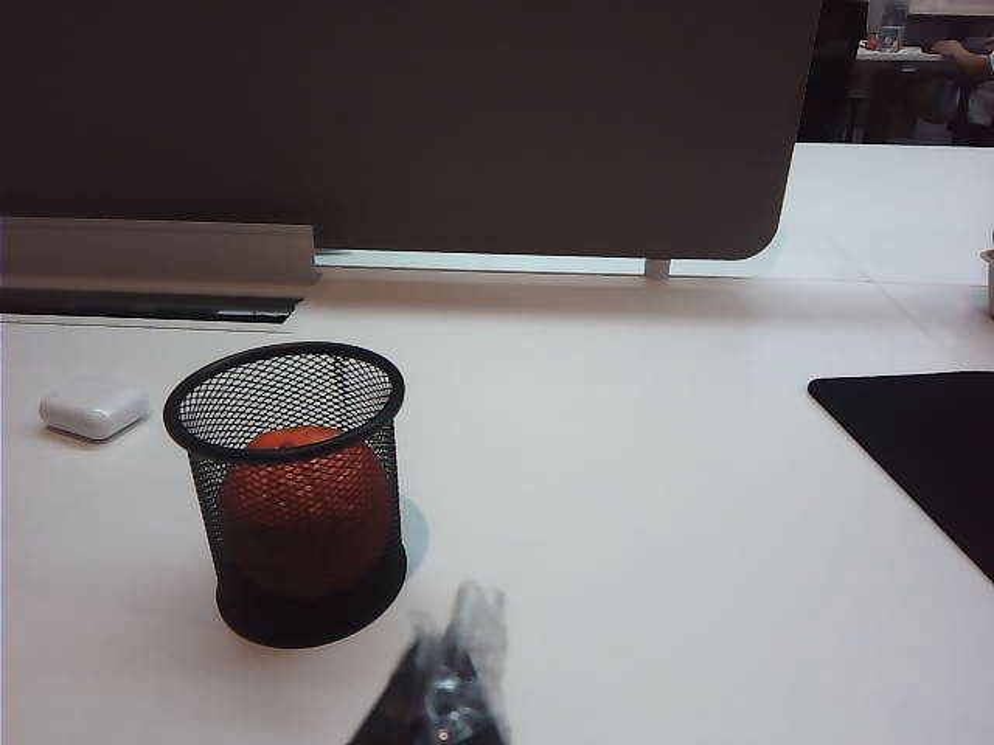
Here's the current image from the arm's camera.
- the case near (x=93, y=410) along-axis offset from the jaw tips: 27.6 cm
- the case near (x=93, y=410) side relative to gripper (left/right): Left
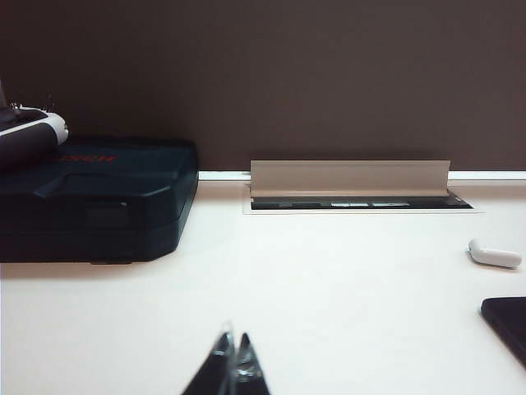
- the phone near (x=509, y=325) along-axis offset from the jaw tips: 18.8 cm
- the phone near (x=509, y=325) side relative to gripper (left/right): Right
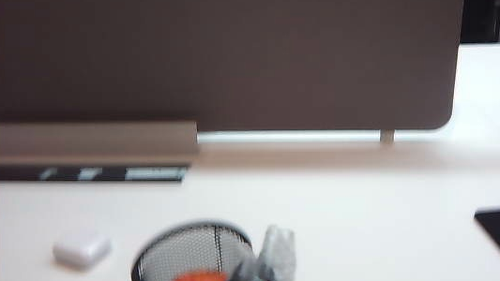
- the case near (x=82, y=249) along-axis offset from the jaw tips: 24.3 cm
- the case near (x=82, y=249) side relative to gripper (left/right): Left
